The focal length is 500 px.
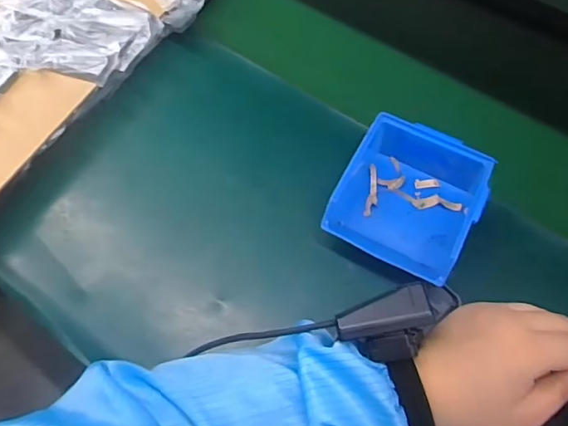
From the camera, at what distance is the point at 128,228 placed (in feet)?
1.85

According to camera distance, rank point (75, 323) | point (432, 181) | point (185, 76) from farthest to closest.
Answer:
point (185, 76) > point (432, 181) > point (75, 323)

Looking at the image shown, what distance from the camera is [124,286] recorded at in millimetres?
512

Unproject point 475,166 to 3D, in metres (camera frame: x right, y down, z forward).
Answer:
(0.192, -0.048, 0.492)

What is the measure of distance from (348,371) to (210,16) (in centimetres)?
55.7

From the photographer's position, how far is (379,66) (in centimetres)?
69.8

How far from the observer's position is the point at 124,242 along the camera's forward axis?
550mm

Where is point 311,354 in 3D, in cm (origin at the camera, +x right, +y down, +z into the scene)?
(2.0, 9.5, 36.3)

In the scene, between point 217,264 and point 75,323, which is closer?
point 75,323

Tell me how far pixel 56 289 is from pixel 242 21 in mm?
442

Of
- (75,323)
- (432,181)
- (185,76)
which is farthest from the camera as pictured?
(185,76)

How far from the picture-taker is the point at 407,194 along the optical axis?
1.687 feet

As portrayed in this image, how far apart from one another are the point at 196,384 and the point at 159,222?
238 millimetres

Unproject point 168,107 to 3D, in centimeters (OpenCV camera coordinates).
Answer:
(-14.5, -13.6, 63.5)

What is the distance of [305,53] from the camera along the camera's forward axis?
0.70 m

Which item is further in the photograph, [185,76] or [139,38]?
[185,76]

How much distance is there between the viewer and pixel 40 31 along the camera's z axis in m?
0.56

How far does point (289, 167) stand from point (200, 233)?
12.8cm

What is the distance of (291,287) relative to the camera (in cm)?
49.9

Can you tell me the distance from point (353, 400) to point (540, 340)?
0.435 ft

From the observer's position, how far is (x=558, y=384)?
350 mm

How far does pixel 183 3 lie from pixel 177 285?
0.34 meters

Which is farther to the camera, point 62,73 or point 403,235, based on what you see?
point 62,73
